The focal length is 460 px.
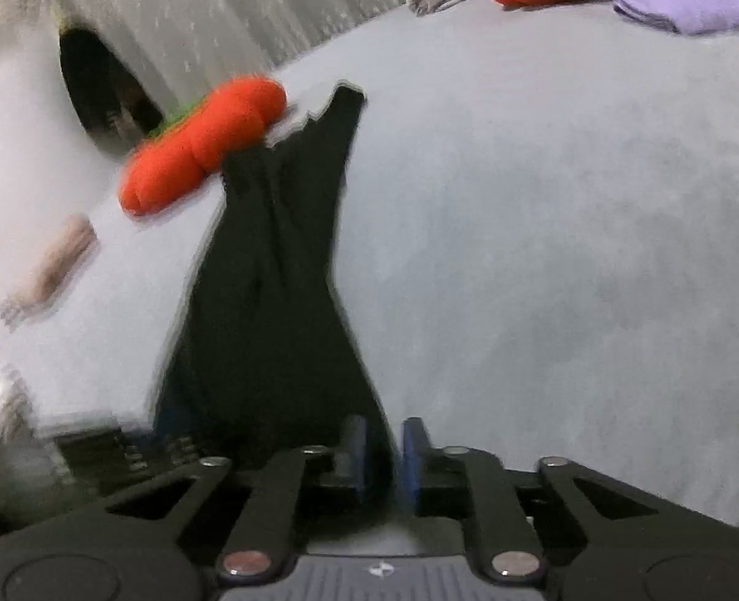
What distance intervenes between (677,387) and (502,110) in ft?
1.032

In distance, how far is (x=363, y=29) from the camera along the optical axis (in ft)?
4.294

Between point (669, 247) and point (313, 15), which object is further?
point (313, 15)

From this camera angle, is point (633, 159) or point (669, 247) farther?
point (633, 159)

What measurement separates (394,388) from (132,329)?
1.196 feet

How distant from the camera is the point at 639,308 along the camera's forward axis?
0.584 ft

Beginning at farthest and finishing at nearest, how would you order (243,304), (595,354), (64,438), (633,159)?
(243,304)
(633,159)
(64,438)
(595,354)

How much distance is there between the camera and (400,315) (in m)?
0.255

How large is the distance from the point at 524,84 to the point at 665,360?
34.5 cm

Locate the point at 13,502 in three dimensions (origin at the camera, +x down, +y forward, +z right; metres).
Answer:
(0.086, 0.142, -0.159)

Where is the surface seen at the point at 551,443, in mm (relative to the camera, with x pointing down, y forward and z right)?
(54, 160, 69)

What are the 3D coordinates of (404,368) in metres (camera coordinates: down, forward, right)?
(0.034, 0.226, 0.017)

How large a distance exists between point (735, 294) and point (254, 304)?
0.310m

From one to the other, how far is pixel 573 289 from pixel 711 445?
0.338 feet

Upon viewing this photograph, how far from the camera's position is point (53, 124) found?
2.104m

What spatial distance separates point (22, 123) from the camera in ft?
6.193

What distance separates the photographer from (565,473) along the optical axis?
8.5 centimetres

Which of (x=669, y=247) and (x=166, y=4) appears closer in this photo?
(x=669, y=247)

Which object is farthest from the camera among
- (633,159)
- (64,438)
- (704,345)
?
(633,159)

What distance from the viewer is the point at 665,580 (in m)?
0.042

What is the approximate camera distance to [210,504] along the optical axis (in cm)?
7.6

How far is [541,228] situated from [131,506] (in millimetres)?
239

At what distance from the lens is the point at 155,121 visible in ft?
8.595
